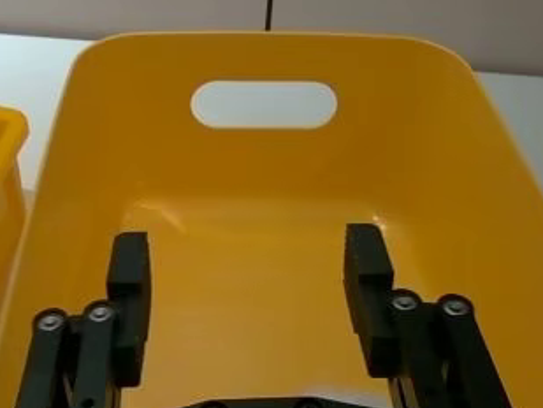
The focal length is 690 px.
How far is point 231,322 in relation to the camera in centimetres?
35.3

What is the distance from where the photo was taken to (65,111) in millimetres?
291

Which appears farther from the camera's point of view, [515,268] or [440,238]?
[440,238]

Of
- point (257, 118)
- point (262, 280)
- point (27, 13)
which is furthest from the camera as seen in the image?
point (27, 13)

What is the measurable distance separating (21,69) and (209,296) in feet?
0.801

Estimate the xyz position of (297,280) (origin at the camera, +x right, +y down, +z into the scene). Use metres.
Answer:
(0.013, 0.040, 0.374)

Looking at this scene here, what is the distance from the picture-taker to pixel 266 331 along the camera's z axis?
0.351 m

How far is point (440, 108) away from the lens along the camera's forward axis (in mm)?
351

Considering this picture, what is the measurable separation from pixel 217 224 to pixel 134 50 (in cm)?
11.5

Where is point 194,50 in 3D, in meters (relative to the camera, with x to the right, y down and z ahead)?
(-0.039, -0.077, 0.338)

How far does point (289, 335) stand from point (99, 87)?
0.508 ft

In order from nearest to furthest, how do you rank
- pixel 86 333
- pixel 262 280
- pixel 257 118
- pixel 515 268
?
1. pixel 86 333
2. pixel 515 268
3. pixel 262 280
4. pixel 257 118

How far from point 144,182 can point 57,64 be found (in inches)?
6.23

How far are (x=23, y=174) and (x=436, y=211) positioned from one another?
241 millimetres

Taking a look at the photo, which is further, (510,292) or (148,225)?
(148,225)

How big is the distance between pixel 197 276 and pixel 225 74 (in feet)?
0.355

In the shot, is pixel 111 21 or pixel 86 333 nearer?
pixel 86 333

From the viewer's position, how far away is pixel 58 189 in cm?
28.0

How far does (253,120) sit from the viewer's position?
45.3cm

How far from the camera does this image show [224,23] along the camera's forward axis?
48.8 centimetres

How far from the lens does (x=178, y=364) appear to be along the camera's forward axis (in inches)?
13.20

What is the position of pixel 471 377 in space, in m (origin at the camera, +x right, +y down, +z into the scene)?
(0.039, 0.034, 0.142)

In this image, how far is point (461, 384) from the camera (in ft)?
0.462
